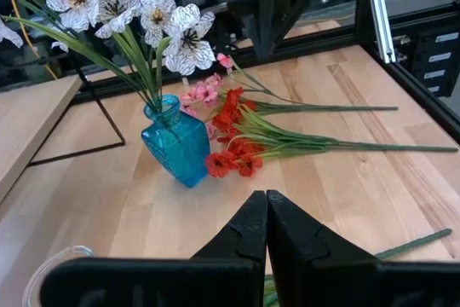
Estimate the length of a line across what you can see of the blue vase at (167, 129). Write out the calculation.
Actual size ≈ 11.8 cm
Edge pixels: (145, 106), (206, 168)
Size in the image = √((206 − 145)² + (168 − 106)²) = 87 px
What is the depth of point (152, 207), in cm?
39.5
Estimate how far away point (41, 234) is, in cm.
40.1
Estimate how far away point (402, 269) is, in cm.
3.4
